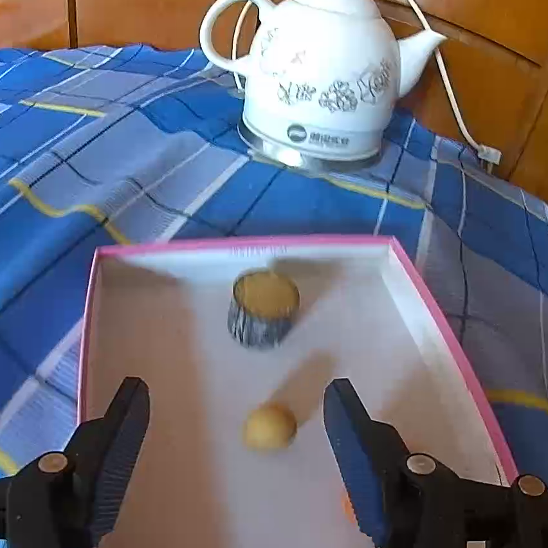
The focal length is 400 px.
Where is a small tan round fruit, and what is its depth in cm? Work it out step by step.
Pixel: (269, 427)
Opposite edges: (242, 426), (297, 426)
Size in pixels = 297 - 242 = 55 px
True size ~ 2.4 cm
Distance from the camera = focal length * true size / size in pixels = 400 * 2.4 / 55 = 17.5 cm
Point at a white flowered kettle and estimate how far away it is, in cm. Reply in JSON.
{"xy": [322, 71], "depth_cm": 29.0}
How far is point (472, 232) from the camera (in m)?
0.31
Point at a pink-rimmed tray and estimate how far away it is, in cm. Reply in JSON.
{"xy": [324, 520], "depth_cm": 15.1}
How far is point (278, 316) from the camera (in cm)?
19.5
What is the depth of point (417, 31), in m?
0.38
